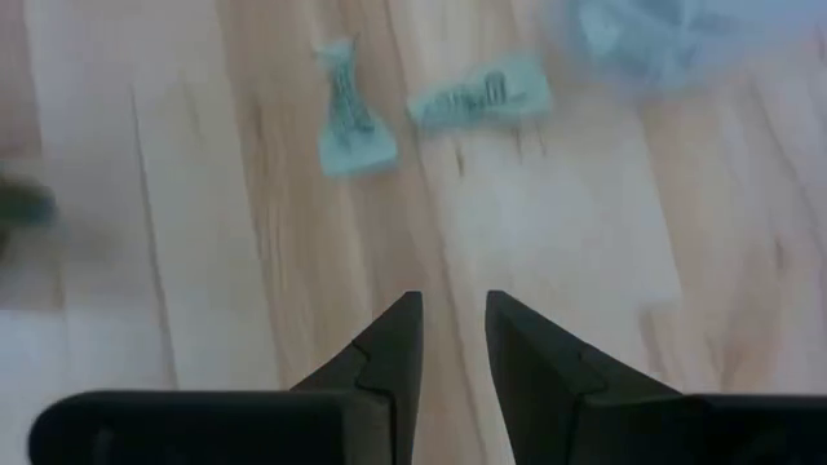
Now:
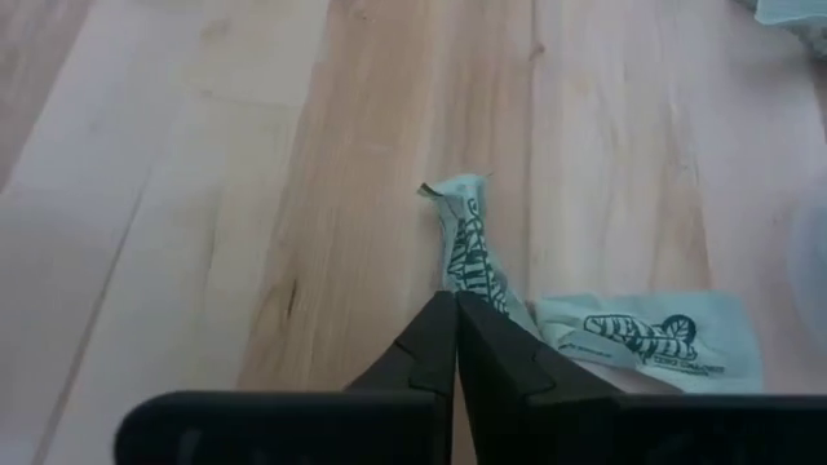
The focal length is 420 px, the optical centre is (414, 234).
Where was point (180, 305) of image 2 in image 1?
[182, 161]
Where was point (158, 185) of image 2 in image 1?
[130, 94]
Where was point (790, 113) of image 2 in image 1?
out of view
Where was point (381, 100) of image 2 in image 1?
out of view
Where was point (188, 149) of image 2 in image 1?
[137, 63]
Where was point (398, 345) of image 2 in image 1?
on the gripper
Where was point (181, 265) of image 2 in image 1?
[171, 138]
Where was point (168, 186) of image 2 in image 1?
[137, 93]
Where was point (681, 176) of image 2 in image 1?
out of view
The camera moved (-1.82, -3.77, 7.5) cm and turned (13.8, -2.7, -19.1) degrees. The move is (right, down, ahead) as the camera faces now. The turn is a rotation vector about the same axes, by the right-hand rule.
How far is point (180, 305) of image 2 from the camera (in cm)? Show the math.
In image 1: (182, 161)
Lens distortion: small
Without the rotation = (182, 161) rotated by (-13.8, 2.7, 19.1) degrees = (232, 197)
Disparity in y = 197 - 305 = -108 px
Pixels from centre = 197 - 234 = -37 px
Depth = (focal length * move down - pixels from centre * move ahead) / disparity = (420 * (-3.77) - (-37) * 7.5) / (-108) = (-1583.4 - (-277.5)) / (-108) = -1305.9 / (-108) = 12.1 cm
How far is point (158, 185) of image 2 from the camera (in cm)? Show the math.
In image 1: (130, 94)
Lens distortion: small
Without the rotation = (130, 94) rotated by (-13.8, 2.7, 19.1) degrees = (215, 128)
Disparity in x = 215 - 158 = 57 px
Pixels from centre = 215 - 414 = -199 px
Depth = (focal length * move right - pixels from centre * move ahead) / disparity = (420 * (-1.82) - (-199) * 7.5) / 57 = (-764.4 - (-1492.5)) / 57 = 728.1 / 57 = 12.8 cm
